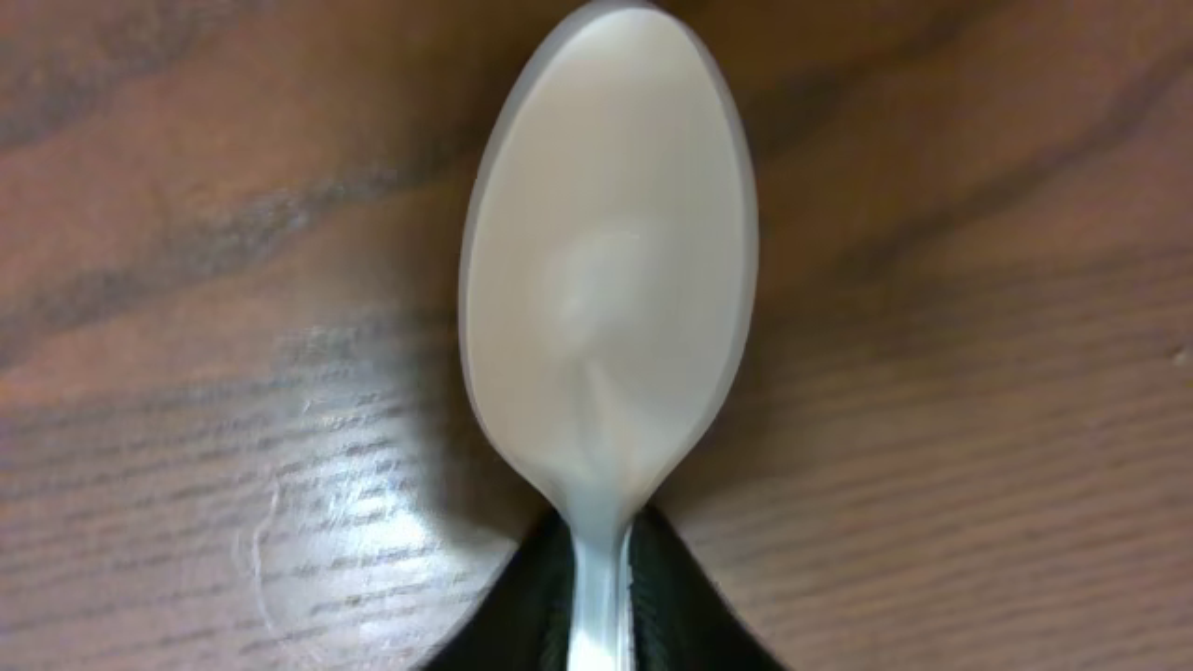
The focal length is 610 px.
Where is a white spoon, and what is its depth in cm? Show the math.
Location: (610, 258)
Edge pixels: (460, 314), (738, 358)
Size in the image = √((738 − 460)² + (358 − 314)²) = 281 px
Physical size ≈ 4.1 cm
Depth = focal length × physical size ÷ size in the image = 610 × 4.1 ÷ 281 = 8.9 cm
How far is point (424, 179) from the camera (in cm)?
8.3
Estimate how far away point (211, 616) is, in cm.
10.0
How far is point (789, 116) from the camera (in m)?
0.083
